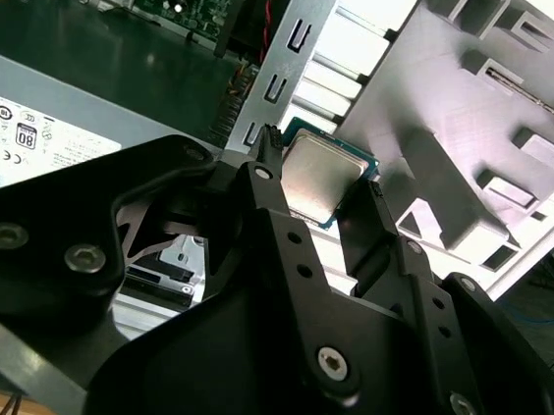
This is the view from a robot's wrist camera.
Is the point at (102, 321) in front of the cpu at (321, 177), as seen from the camera?
[a] No
[b] Yes
b
Work out which of the point at (21, 145) and the point at (124, 28) is closer to the camera.
[a] the point at (124, 28)
[b] the point at (21, 145)
b
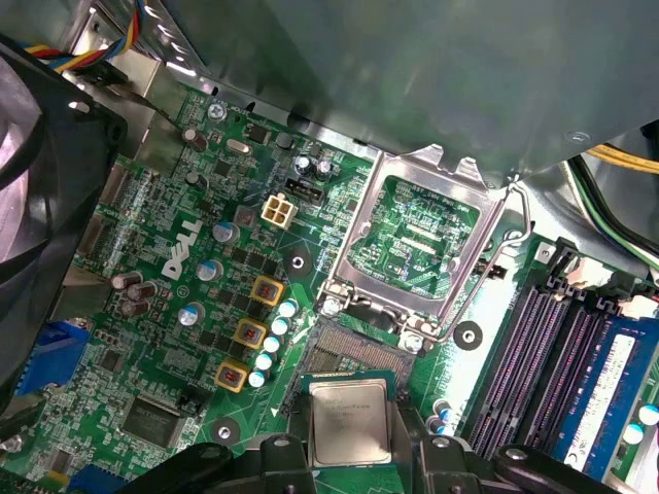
Is the black fan at (40, 206) in front of the green motherboard at (196, 308), as seen from the camera?
[a] Yes
[b] No
a
Work out which of the point at (384, 340) and the point at (63, 248) is closer to the camera.
[a] the point at (384, 340)
[b] the point at (63, 248)
b
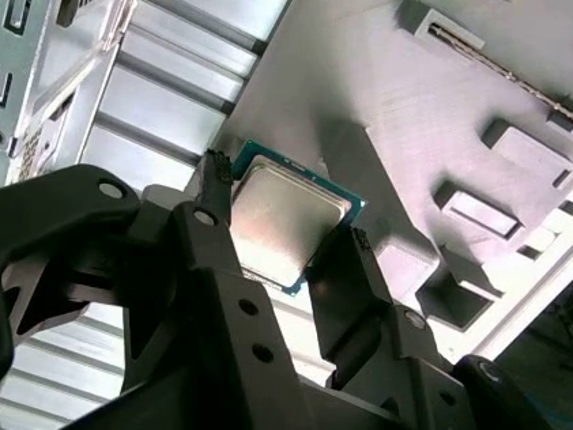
Is the cpu at (289, 222) in front of the point at (257, 289), as seen from the camera?
[a] No
[b] Yes
a
Work out which of the point at (22, 2) and the point at (206, 142) is closer to the camera.
[a] the point at (22, 2)
[b] the point at (206, 142)
a
